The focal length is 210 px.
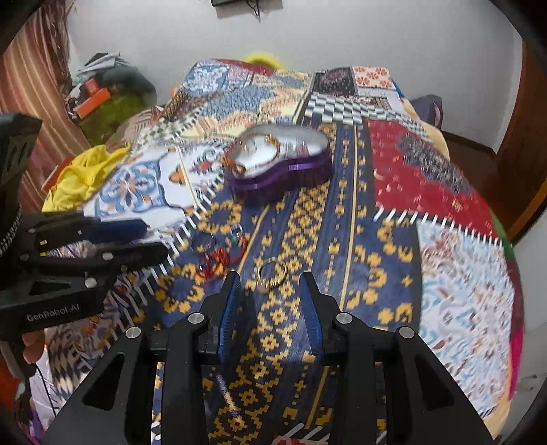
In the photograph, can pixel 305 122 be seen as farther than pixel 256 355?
Yes

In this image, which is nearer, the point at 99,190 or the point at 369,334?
the point at 369,334

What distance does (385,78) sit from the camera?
1.370ft

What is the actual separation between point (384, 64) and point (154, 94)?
61.41 inches

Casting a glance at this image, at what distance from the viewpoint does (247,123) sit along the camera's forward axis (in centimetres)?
23.5

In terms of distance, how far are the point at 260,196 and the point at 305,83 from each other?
53.3 centimetres

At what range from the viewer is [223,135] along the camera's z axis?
0.762 ft

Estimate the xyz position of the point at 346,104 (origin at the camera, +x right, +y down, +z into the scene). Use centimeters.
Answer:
(11.4, -17.2, 25.1)

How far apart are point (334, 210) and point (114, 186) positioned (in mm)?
214

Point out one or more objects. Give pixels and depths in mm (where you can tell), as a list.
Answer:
- gold ring (272, 272)
- bed (359, 240): 121 mm

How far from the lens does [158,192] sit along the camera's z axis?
0.620 feet

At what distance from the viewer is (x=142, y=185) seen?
0.189m

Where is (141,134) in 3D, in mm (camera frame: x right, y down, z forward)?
(-408, -293, 548)

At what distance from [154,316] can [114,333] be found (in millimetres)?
36

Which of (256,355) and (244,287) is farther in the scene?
(244,287)

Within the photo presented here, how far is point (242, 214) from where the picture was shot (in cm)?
16.0

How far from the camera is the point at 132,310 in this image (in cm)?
12.2

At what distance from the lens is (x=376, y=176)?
0.503 feet
